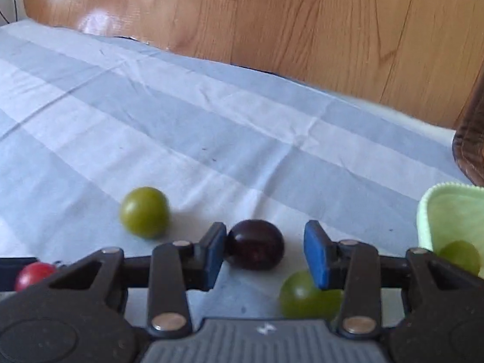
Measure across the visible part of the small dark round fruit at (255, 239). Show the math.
Actual span ~ 2.5 cm
Edges: (253, 270), (257, 219)
Apparent span = sqrt((257 - 253)**2 + (270 - 219)**2) = 51 px
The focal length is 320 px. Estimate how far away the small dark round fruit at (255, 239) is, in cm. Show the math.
Depth = focal length * actual span / apparent span = 320 * 2.5 / 51 = 15.7 cm
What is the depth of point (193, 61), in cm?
36.4
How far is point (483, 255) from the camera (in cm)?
16.3
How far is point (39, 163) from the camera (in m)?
0.19
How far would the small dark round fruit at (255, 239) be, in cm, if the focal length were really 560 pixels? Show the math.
Depth = focal length * actual span / apparent span = 560 * 2.5 / 51 = 27.5 cm
